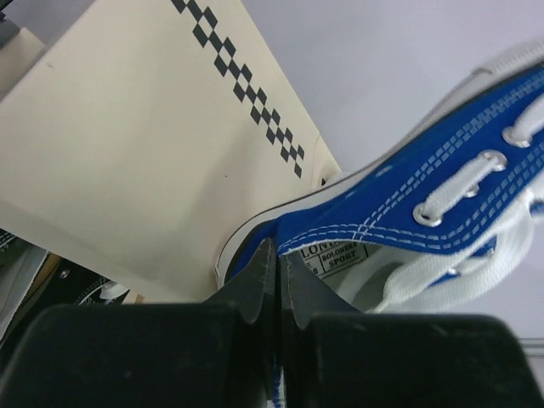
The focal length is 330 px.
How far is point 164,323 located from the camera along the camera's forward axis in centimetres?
3.3

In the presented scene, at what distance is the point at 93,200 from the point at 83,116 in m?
0.037

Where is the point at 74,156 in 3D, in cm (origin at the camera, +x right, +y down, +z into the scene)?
(-8.3, -2.0, 13.5)

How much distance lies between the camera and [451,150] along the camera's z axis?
11.4 centimetres

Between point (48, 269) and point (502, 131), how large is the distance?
1.045ft

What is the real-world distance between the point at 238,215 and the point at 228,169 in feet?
0.105

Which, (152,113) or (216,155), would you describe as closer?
(152,113)

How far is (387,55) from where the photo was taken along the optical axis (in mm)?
366

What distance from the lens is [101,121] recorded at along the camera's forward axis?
0.149 metres

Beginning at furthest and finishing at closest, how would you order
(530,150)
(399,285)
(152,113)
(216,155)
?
1. (216,155)
2. (152,113)
3. (399,285)
4. (530,150)

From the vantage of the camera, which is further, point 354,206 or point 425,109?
point 425,109

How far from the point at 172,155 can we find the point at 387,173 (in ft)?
0.385

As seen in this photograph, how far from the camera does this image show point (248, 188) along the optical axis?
0.802ft

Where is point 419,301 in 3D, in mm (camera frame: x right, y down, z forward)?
(60, 41, 139)

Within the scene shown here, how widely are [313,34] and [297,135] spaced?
4.77 inches

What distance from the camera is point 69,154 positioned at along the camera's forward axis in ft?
0.437

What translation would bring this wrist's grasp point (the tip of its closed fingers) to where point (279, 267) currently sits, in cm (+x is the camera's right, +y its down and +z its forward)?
(0.0, 0.1, -4.2)

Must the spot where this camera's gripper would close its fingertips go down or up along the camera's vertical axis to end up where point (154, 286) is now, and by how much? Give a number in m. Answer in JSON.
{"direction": "down", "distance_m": 0.020}

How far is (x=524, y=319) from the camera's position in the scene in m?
0.651

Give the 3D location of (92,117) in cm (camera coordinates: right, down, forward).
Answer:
(-8.1, -3.8, 14.5)

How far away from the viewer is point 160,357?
31 mm

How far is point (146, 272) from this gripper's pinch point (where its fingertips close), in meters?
0.063

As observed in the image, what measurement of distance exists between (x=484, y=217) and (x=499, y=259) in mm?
33

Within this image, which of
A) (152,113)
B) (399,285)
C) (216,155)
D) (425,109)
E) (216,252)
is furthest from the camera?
(425,109)

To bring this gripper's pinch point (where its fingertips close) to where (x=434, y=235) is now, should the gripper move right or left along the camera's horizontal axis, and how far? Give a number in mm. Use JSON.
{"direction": "right", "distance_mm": 53}

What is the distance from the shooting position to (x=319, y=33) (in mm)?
362

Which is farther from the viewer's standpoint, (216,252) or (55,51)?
(216,252)
